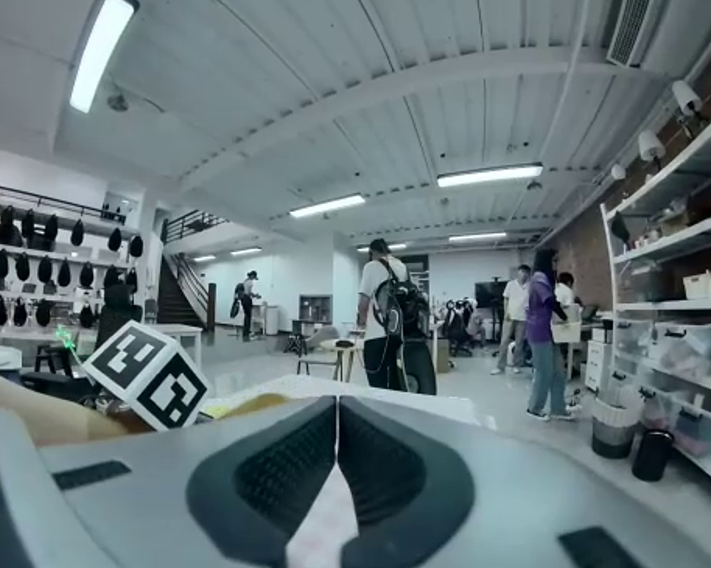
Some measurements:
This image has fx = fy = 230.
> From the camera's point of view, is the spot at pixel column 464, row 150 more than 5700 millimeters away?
no
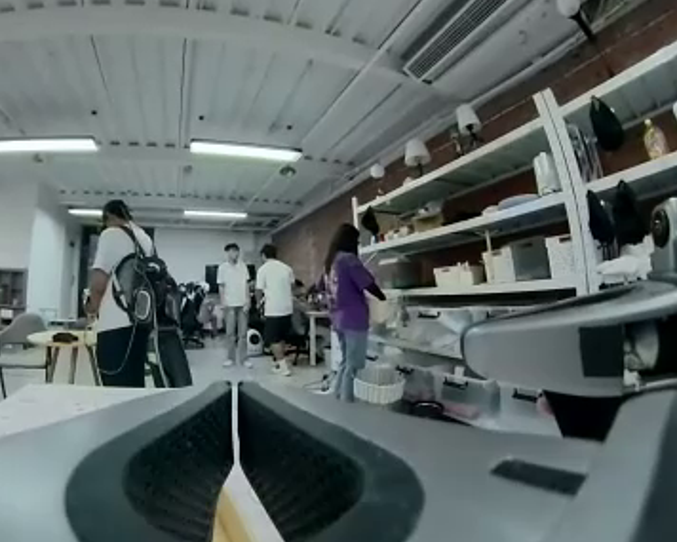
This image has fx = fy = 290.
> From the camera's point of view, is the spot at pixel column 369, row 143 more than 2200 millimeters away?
yes
